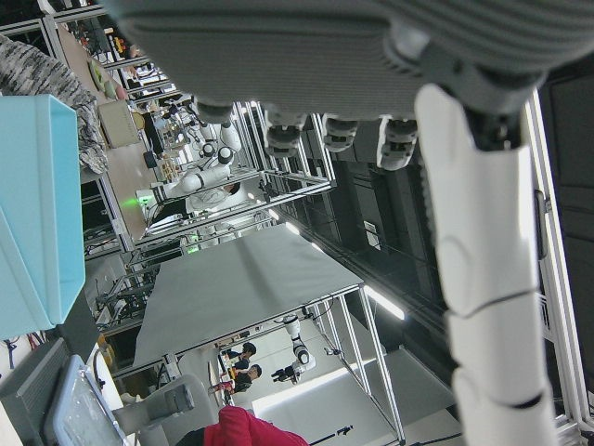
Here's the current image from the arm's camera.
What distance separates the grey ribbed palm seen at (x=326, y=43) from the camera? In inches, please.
I'd estimate 3.3 inches.
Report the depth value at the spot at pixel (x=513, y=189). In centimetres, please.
I'd estimate 9.2 centimetres.
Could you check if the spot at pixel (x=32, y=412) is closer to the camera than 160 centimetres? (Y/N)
Y
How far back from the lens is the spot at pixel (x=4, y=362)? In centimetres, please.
It's 75.4 centimetres away.
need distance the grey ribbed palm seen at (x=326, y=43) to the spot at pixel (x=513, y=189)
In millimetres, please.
Roughly 50 millimetres.
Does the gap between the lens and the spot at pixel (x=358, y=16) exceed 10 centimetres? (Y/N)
N
